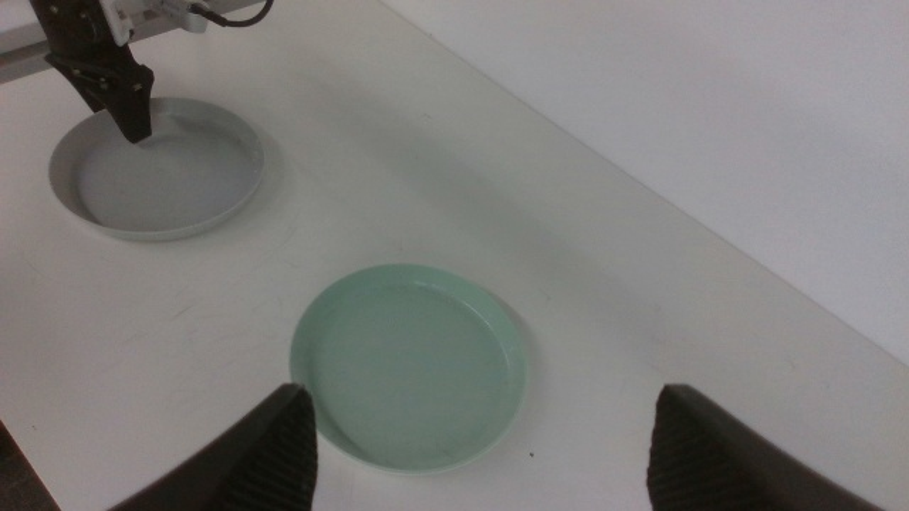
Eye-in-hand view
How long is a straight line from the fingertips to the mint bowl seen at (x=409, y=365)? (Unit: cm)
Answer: 41.2 cm
